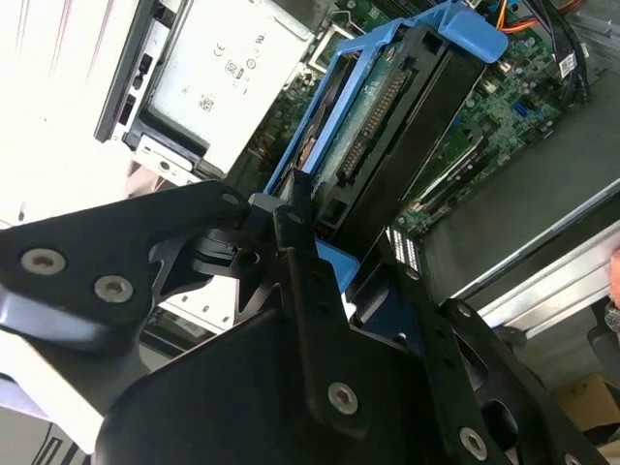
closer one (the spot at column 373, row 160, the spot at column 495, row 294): The spot at column 373, row 160
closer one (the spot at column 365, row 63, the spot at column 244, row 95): The spot at column 365, row 63
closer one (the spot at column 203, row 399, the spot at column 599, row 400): The spot at column 203, row 399
